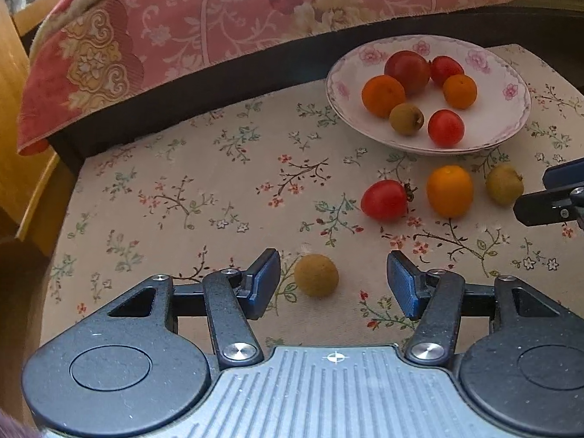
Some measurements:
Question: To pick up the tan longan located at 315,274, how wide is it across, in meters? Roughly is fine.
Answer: 0.03 m

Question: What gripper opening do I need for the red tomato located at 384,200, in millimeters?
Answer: 30 mm

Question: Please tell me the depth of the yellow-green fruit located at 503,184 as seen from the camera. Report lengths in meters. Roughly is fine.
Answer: 0.20 m

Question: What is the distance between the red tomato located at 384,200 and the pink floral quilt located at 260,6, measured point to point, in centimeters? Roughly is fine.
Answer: 22 cm

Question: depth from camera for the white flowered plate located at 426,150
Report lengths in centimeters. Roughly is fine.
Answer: 21 cm

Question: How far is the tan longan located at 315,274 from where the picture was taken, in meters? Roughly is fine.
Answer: 0.17 m

